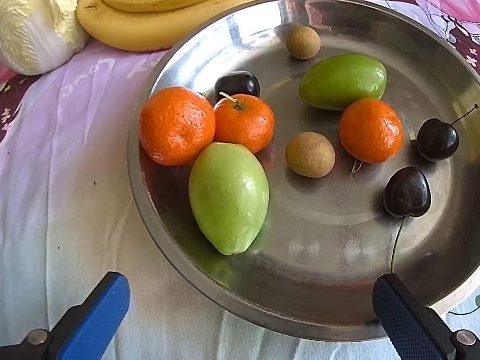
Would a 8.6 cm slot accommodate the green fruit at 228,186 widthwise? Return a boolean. true
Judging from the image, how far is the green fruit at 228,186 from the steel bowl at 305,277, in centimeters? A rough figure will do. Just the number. 6
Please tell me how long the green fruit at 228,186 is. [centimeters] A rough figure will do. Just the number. 5
